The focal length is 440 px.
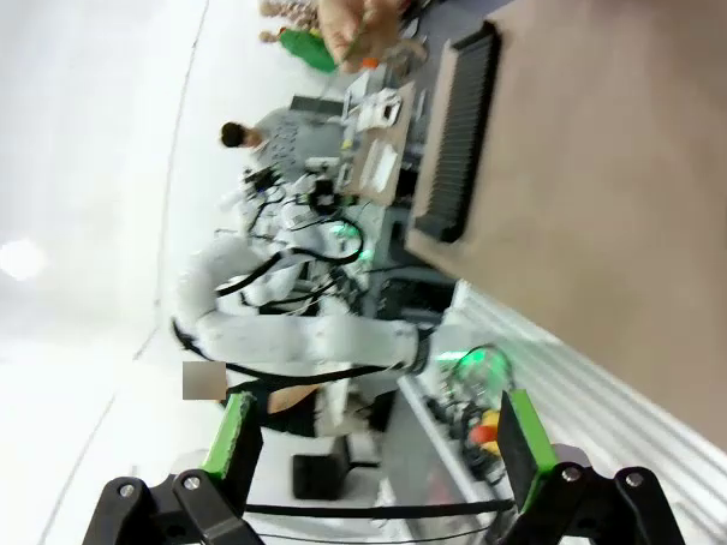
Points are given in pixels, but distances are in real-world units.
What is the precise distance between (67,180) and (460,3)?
4750mm

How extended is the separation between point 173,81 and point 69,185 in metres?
1.781

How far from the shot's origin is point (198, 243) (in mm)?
4931

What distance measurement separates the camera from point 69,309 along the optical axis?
4655 millimetres

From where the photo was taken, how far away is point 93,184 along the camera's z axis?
14.318ft

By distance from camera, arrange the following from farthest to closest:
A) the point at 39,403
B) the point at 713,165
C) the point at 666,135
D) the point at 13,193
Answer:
the point at 13,193
the point at 39,403
the point at 666,135
the point at 713,165

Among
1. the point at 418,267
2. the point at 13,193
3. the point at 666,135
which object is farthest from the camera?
the point at 13,193

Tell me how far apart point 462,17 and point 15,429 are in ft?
17.275

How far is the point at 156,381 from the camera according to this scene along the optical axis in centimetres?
407.1

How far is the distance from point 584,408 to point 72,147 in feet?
17.966

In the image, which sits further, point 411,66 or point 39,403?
point 411,66

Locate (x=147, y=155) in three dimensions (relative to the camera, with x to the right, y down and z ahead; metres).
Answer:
(-2.503, -1.363, 4.450)

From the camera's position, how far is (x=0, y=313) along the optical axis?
3990mm

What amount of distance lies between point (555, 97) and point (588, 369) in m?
0.452

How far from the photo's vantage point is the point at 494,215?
748 mm

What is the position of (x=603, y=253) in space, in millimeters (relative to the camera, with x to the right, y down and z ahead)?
(297, -24, 478)

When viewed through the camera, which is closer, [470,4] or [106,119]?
[470,4]

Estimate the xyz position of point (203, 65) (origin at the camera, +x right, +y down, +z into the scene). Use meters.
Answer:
(-1.820, -2.367, 4.306)

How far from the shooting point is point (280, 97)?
4651 millimetres

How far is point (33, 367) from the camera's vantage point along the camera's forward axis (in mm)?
3361

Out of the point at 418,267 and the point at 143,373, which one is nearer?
the point at 418,267

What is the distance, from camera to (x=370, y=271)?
2110 millimetres

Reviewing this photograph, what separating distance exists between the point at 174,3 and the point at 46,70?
177.5 centimetres
